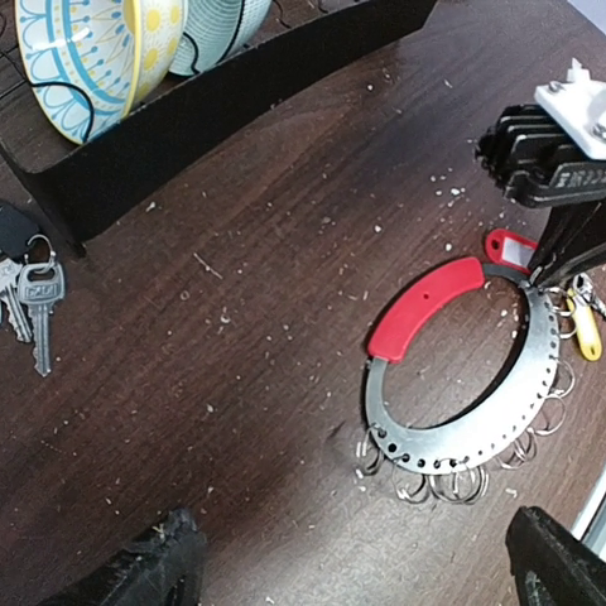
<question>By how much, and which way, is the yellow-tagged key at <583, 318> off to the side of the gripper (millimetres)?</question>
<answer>right 142 mm</answer>
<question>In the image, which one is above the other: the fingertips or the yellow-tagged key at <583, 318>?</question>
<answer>the yellow-tagged key at <583, 318></answer>
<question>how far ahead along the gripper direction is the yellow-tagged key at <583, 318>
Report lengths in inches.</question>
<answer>approx. 6.2 in</answer>
